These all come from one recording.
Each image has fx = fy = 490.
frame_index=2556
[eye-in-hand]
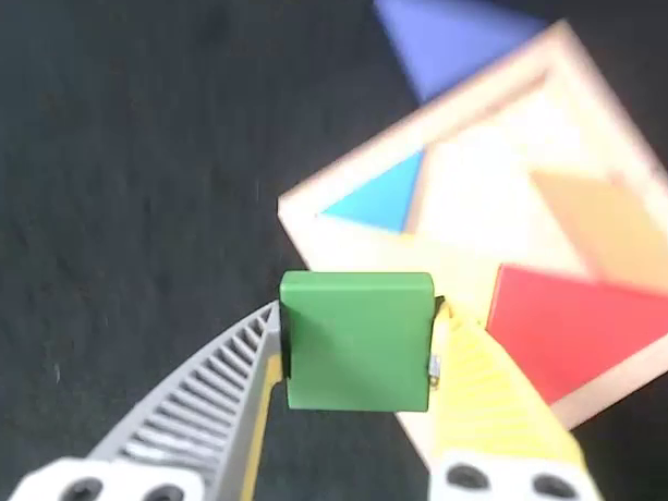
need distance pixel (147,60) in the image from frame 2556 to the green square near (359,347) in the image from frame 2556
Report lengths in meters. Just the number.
0.156
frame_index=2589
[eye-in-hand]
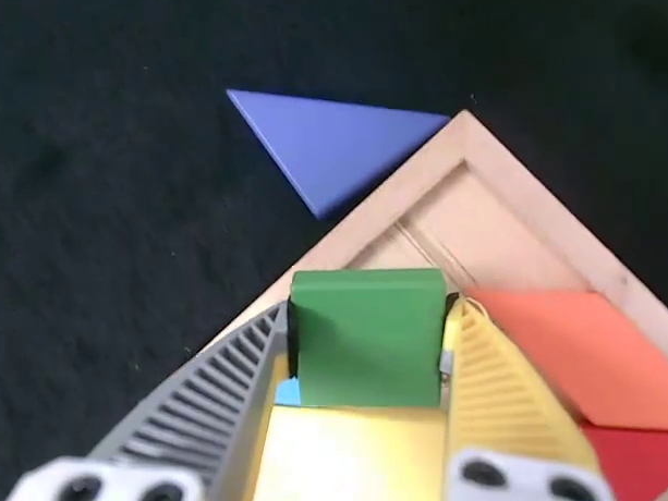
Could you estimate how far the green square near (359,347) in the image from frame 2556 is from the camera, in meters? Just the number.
0.122
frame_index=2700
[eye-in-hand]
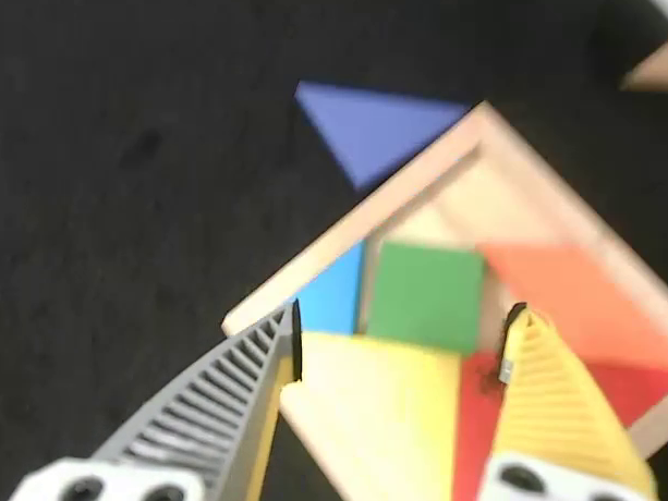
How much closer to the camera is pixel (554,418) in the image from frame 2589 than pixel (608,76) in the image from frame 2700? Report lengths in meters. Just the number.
0.088
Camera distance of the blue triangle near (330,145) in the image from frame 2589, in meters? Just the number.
0.140
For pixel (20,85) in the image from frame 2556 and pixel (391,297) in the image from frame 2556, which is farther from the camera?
pixel (20,85) in the image from frame 2556
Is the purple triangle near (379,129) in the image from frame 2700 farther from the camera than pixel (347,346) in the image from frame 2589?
yep
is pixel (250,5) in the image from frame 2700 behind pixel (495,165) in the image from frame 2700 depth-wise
yep
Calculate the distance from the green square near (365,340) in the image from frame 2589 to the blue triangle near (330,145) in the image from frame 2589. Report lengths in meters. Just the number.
0.056
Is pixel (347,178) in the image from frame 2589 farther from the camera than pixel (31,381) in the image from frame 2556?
nope
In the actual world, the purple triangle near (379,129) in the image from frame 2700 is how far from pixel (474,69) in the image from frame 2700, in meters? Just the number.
0.042
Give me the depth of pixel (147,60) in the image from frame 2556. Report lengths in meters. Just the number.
0.204
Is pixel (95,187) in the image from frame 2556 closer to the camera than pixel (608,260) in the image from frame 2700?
nope
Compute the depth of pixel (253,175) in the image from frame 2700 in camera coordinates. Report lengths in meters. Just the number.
0.192
